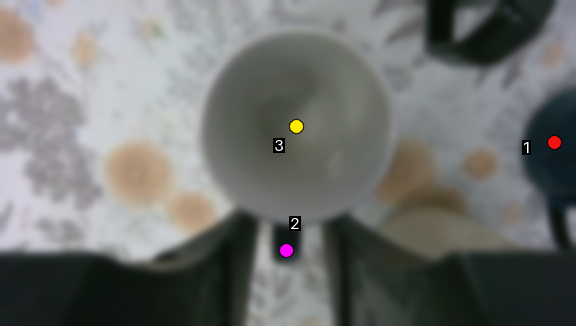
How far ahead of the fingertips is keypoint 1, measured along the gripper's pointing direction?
Around 4.1 centimetres.

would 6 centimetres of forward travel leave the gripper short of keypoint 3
No.

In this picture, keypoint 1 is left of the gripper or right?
Right.

